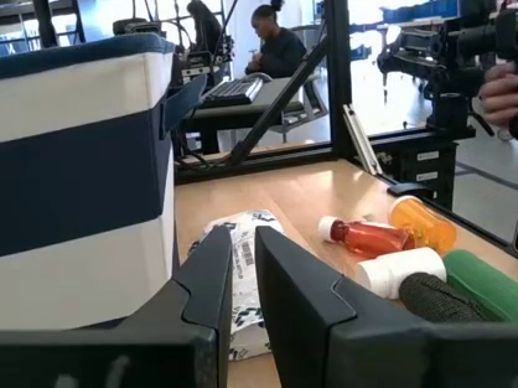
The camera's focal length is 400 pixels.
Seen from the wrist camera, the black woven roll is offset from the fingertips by seventeen centimetres right.
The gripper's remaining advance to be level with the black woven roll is seventeen centimetres.
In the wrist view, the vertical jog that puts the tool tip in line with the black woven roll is fifteen centimetres down.
